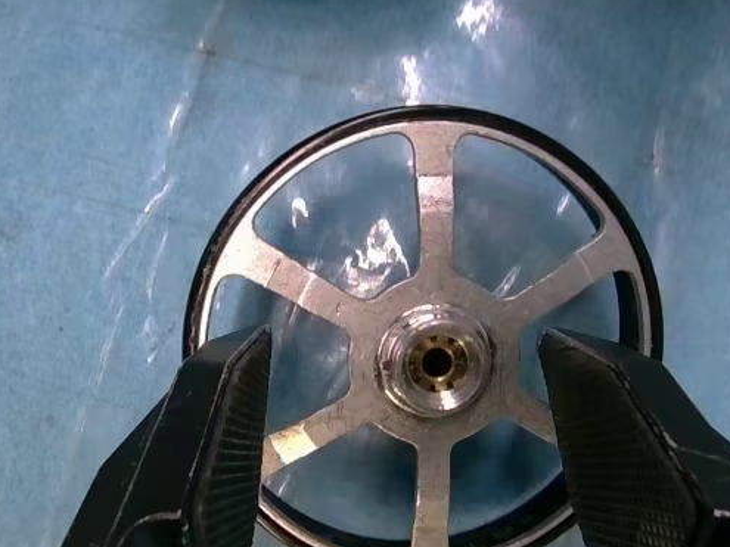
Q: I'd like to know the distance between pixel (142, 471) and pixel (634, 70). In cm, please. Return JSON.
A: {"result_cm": 12.9}
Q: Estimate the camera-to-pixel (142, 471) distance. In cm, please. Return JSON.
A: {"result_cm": 6.3}
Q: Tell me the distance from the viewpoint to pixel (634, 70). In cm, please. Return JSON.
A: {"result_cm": 13.3}
